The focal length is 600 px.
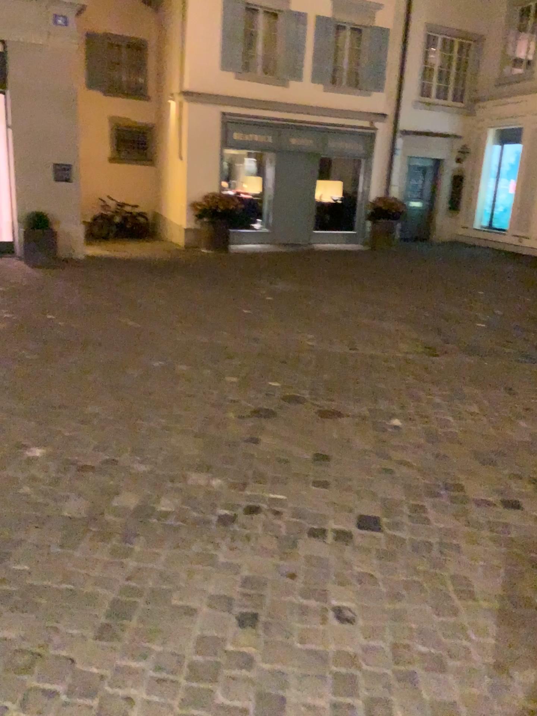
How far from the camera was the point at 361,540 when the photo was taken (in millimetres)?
2479

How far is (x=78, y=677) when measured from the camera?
170 cm

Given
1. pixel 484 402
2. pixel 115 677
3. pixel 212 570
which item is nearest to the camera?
pixel 115 677

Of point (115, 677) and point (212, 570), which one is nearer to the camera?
point (115, 677)

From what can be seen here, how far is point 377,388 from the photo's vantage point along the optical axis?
4223 millimetres

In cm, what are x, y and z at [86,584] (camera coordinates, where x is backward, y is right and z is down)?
(-210, -64, 83)

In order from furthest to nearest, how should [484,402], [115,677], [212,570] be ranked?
[484,402], [212,570], [115,677]

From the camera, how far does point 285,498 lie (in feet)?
9.05

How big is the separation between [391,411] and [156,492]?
1.71 meters

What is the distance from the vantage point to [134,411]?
3.62 metres

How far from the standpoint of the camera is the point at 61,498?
267cm

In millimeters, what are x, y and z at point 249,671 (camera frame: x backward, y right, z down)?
(-1762, -55, 950)

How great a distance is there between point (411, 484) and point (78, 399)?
2.08 metres

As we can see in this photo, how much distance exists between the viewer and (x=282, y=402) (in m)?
3.87

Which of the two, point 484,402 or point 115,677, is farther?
point 484,402

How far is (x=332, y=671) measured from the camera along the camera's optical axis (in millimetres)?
1781

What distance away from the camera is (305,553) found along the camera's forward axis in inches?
93.1

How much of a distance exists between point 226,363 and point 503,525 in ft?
8.18

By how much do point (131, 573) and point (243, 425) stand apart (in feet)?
4.65

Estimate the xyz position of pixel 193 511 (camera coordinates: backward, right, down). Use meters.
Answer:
(-2.61, -0.33, 0.71)

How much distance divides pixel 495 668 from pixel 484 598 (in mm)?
348

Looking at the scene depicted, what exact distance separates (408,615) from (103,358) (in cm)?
317
